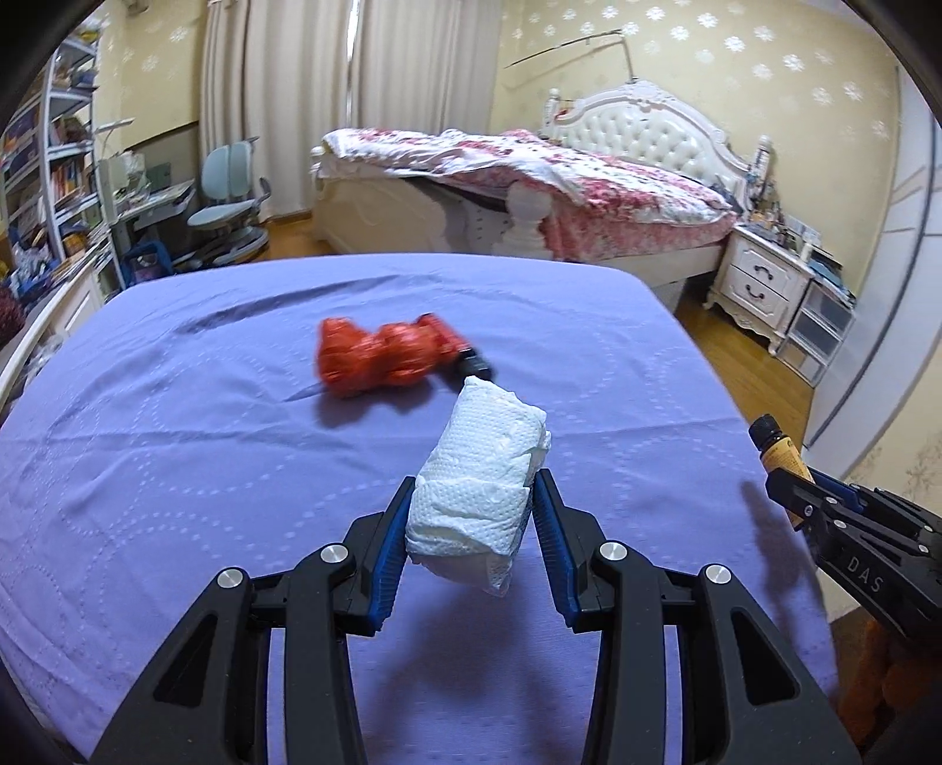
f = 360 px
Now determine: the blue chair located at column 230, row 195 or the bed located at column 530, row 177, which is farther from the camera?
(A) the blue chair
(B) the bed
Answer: (A) the blue chair
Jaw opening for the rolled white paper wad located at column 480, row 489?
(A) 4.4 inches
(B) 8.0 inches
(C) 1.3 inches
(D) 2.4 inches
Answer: (C) 1.3 inches
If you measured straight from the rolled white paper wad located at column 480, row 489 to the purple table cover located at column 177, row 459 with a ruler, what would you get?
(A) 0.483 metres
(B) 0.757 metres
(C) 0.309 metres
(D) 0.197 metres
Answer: (D) 0.197 metres
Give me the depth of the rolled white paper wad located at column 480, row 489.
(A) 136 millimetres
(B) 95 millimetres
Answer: (B) 95 millimetres
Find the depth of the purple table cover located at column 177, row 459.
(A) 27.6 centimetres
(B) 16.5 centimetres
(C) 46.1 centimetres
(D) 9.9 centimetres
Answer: (B) 16.5 centimetres
